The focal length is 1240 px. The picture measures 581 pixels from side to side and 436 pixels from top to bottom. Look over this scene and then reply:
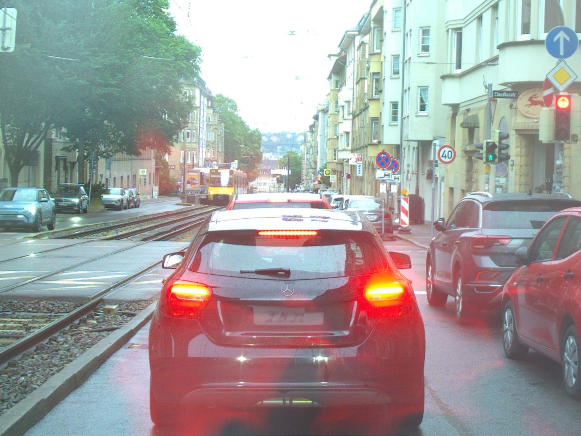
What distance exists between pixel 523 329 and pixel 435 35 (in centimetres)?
4697

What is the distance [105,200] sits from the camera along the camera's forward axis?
7815 cm

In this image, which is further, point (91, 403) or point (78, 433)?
point (91, 403)

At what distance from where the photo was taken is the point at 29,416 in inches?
324

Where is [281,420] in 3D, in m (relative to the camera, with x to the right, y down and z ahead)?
(-0.06, 1.22, 7.55)

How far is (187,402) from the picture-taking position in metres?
7.60

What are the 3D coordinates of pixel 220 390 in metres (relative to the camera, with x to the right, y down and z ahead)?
(-0.42, 1.03, 7.55)

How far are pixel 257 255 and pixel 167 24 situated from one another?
224 ft

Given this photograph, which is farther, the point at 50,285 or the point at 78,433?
the point at 50,285

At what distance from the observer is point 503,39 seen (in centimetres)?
4127

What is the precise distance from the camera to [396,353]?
7.59 meters

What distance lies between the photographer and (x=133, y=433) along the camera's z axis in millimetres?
7974

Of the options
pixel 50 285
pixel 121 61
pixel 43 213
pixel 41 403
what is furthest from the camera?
pixel 121 61

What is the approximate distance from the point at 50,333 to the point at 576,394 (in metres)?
7.04

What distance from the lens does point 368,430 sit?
7825 mm

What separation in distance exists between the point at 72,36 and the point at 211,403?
5109 cm

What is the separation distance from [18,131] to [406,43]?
24.4 metres

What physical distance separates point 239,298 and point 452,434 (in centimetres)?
163

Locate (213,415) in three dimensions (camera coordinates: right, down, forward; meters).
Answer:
(-0.47, 1.19, 7.58)

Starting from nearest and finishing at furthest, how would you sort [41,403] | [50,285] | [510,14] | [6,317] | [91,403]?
[41,403], [91,403], [6,317], [50,285], [510,14]

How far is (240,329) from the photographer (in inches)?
298

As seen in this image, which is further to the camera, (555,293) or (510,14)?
(510,14)

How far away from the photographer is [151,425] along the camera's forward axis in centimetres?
803
